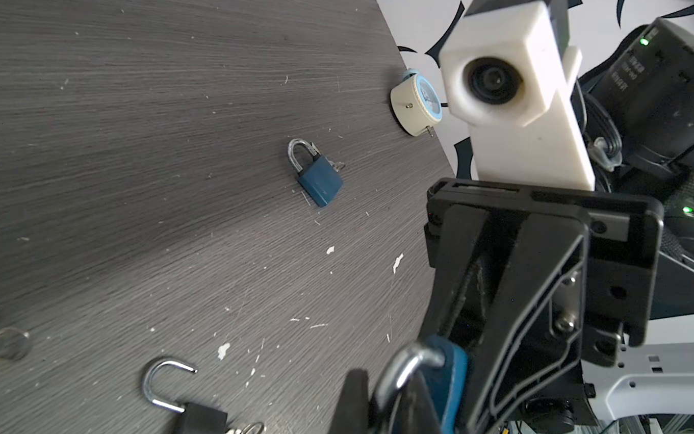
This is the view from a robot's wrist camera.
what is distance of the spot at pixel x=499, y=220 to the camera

0.14 m from the camera.

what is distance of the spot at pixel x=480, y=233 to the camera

0.14 m from the camera.

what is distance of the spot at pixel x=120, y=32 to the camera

0.28 m from the camera.

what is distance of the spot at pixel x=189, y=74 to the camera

0.31 m from the camera.

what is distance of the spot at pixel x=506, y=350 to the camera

0.11 m from the camera.

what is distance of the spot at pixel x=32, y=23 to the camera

0.24 m from the camera.

